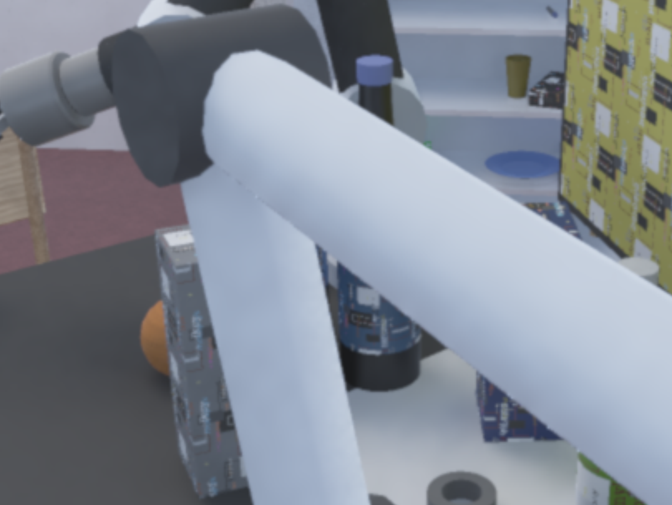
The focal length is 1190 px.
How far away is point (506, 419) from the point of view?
3.286 ft

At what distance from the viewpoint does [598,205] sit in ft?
3.91

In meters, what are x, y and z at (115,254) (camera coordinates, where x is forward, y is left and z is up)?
(1.390, 0.254, -0.003)

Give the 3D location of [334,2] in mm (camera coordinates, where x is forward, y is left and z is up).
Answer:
(1155, 1, 241)

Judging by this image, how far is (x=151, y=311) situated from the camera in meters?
1.11

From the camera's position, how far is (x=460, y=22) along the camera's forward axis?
9.349 feet

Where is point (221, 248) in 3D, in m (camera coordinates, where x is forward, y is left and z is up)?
(0.565, 0.054, 0.002)

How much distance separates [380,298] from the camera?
1.05 m

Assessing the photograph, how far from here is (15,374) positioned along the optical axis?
1.15 m

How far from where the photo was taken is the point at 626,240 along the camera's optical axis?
1136 millimetres

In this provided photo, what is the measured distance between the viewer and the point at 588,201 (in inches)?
47.79

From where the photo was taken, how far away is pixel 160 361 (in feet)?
3.61
